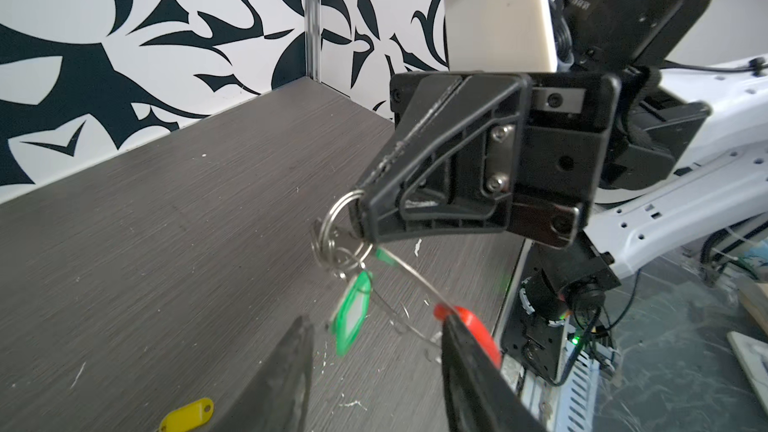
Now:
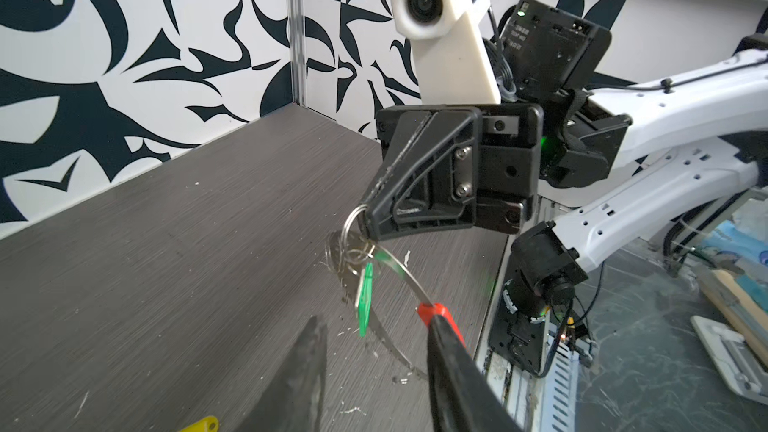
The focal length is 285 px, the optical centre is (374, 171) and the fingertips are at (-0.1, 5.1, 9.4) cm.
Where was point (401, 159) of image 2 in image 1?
[417, 133]
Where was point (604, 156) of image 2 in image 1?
[671, 154]
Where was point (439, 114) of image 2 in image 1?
[474, 79]
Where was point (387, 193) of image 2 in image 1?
[393, 177]
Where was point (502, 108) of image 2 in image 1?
[560, 78]
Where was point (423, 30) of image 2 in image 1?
out of view
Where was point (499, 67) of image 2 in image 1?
[556, 29]
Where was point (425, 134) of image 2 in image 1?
[452, 103]
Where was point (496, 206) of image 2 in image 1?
[539, 208]
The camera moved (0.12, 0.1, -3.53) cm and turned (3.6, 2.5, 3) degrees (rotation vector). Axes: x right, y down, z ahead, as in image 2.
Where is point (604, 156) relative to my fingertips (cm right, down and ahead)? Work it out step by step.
Same point in image 1: (671, 154)
Lens distortion: small
With the camera's turn undone = (671, 154) rotated by (-3.6, -2.5, -3) degrees = (645, 158)
Parallax in x = 645 - 604 = 41 px
Pixels from centre = 645 - 374 = 271 px
Depth = (focal length × move right - pixels from centre × move ahead) / parallax = (285 × 0.12 - 271 × (-3.53)) / 41 = (34.2 - (-956.63)) / 41 = 990.83 / 41 = 24.2 cm
Right of the camera ≈ 19.5 cm
Down from the camera ≈ -1.1 cm
Offset = (right, down, depth) - fingertips = (19.5, -1.1, 24.2) - (-0.1, 5.1, 9.4) = (19.6, -6.2, 14.8) cm
Would the fingertips close on that exact spot? no
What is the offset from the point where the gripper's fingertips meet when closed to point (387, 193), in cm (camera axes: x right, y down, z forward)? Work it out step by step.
Same point in image 1: (393, 177)
Lens distortion: small
With the camera's turn undone = (393, 177) rotated by (-3.6, -2.5, -3) degrees = (381, 194)
Parallax in x = 381 - 387 = -6 px, too small to triangulate
Depth by eye ≈ 12.8 cm
Right of the camera = (x - centre x) × depth / focal length = (387 - 374) × 12.8 / 285 = 0.6 cm
Down from the camera = (y - centre y) × depth / focal length = (193 - 171) × 12.8 / 285 = 1.0 cm
Offset = (right, down, depth) - fingertips = (0.6, 1.0, 12.8) - (-0.1, 5.1, 9.4) = (0.7, -4.1, 3.4) cm
Would the fingertips close on that exact spot? no
